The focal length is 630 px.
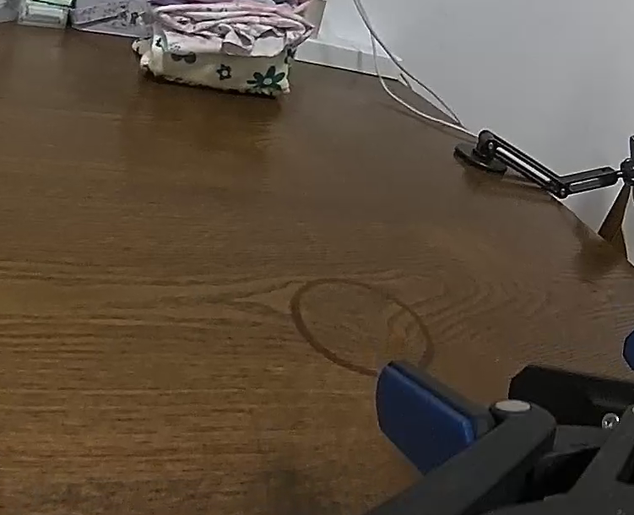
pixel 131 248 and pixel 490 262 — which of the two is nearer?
pixel 131 248

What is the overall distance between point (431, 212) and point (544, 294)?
11.3 cm

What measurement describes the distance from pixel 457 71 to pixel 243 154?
0.61 meters

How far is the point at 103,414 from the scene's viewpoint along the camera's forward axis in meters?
0.22

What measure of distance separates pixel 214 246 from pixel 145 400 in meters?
0.13

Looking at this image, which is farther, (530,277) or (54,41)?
(54,41)

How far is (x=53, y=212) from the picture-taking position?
32.8cm

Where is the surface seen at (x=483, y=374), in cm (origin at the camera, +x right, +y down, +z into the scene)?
(9.0, 6.2, 32.6)

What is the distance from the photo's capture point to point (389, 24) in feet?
2.90

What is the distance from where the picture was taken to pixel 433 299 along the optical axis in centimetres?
37.7

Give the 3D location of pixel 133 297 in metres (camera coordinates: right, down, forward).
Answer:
(-0.086, 0.019, 0.289)

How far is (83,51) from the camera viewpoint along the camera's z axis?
595 mm

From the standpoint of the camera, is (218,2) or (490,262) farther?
(218,2)

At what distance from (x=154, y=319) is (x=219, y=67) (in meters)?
0.35

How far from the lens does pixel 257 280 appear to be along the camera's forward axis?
334mm

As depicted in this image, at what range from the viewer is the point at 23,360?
0.23 m

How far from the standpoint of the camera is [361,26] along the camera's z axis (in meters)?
0.87

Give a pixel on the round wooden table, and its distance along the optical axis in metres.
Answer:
[7,198], 0.323 metres
